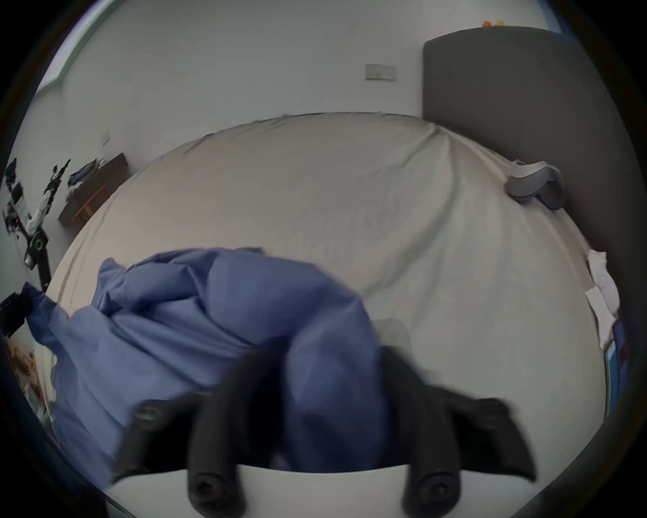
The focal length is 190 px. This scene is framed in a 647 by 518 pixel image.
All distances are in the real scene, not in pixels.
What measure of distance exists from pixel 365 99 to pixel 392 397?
1.20 meters

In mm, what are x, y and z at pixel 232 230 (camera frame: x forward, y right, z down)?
(194, -101, -32)

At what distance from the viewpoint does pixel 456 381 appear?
80 millimetres

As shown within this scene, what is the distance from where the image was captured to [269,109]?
0.83m

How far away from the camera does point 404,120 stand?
56.9 cm

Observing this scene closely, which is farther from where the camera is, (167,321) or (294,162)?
(294,162)

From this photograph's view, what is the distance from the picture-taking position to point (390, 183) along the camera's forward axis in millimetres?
225

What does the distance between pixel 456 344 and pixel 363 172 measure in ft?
0.78

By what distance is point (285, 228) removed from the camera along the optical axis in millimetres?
185

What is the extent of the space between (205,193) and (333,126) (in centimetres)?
43.7

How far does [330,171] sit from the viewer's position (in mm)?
263

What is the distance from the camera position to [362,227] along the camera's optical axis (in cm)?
17.4

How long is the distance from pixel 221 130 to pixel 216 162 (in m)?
0.79

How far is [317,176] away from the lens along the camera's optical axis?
0.833 ft

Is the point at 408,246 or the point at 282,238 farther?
the point at 282,238

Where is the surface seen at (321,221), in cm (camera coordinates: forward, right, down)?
(18.6, -0.2, -3.7)

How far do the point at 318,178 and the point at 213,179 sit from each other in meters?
0.23

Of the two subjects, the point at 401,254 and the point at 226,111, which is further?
the point at 226,111

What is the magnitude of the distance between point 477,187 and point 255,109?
3.756 feet

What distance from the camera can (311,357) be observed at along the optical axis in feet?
0.28

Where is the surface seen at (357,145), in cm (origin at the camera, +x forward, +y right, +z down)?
(34.4, 6.8, -23.3)

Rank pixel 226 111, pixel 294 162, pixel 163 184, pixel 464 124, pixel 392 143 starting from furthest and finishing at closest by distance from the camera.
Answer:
pixel 226 111
pixel 464 124
pixel 163 184
pixel 392 143
pixel 294 162

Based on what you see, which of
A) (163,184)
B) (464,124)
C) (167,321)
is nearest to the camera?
(167,321)
